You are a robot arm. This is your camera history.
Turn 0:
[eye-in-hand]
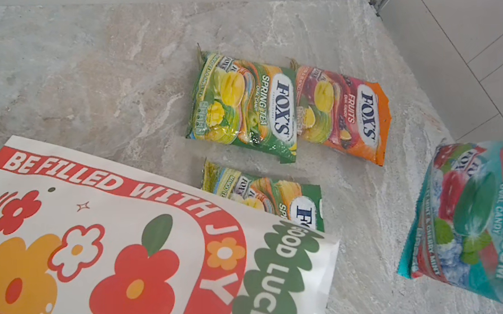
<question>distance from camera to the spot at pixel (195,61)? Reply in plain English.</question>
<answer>I'd say 21.0 in.</answer>
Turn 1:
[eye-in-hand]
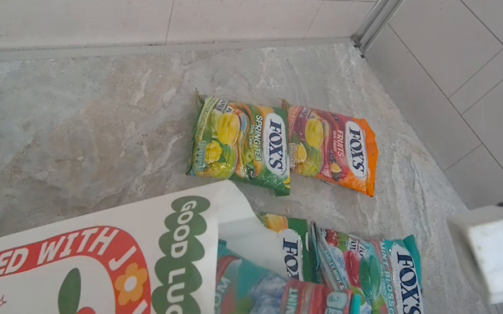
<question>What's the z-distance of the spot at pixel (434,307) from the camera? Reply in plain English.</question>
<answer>The spot at pixel (434,307) sits about 22.0 in away.</answer>
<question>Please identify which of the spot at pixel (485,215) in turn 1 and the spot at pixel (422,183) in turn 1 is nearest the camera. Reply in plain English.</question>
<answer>Pretty sure it's the spot at pixel (485,215) in turn 1.</answer>
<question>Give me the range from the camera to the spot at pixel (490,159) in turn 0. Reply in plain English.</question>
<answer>Its depth is about 14.1 in.</answer>
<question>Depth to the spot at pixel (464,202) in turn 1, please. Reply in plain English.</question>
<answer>It's 29.7 in away.</answer>
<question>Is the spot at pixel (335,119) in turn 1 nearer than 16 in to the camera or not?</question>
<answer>No.</answer>
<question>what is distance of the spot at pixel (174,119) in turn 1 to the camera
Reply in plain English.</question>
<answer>21.6 in, roughly.</answer>
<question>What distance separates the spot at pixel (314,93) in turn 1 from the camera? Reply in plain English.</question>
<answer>I'd say 27.6 in.</answer>
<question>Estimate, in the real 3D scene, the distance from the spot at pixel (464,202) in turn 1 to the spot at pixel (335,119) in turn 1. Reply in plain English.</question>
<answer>12.4 in or so.</answer>
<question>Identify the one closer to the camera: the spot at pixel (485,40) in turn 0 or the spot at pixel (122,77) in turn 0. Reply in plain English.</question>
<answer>Should be the spot at pixel (122,77) in turn 0.</answer>
